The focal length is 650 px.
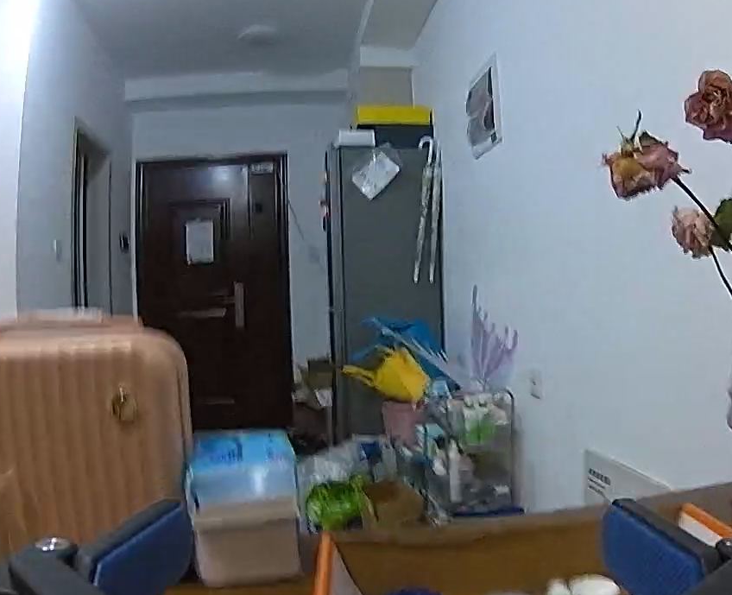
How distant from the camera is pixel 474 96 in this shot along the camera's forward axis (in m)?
2.471

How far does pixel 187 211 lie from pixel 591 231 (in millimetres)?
3729

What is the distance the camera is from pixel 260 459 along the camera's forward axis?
0.560 m

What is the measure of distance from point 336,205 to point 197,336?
6.793 ft

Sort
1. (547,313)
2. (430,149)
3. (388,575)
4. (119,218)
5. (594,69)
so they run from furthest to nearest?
(119,218), (430,149), (547,313), (594,69), (388,575)

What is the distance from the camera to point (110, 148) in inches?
160.31

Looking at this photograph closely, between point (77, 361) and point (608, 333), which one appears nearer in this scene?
point (77, 361)

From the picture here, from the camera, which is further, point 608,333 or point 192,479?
point 608,333

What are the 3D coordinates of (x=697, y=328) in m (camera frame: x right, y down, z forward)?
(0.644, 0.052, 1.142)

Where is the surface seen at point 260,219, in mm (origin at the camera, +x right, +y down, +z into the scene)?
(-798, -590, 4814)

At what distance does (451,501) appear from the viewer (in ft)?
6.972

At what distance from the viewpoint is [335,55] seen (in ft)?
13.987

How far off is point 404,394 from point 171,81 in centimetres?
310.5

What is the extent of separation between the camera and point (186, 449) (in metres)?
0.576

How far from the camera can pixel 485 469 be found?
7.105 ft

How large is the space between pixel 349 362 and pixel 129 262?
7.485 ft

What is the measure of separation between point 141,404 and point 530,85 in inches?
69.90

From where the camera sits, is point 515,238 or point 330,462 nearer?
point 515,238

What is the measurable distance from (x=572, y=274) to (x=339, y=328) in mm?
1614

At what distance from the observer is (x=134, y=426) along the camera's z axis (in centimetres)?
53.7

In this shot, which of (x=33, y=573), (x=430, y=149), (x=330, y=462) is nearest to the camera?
(x=33, y=573)

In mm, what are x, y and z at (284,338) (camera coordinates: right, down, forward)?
(-612, 300, 4818)

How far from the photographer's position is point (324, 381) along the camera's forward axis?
4101mm
